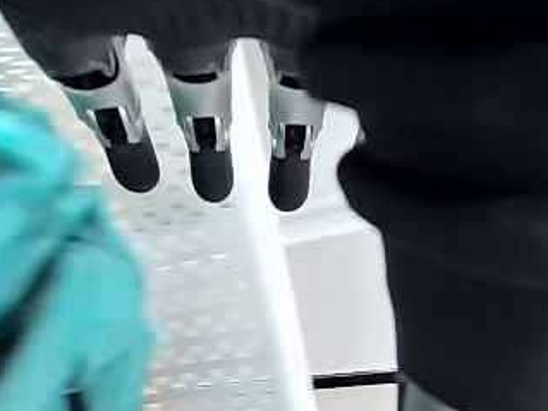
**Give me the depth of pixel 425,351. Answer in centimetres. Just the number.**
6.6

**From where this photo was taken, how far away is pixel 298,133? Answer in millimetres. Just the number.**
149

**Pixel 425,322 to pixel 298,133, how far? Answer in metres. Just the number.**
0.093

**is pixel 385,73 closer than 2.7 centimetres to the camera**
no

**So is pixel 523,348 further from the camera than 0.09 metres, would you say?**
no

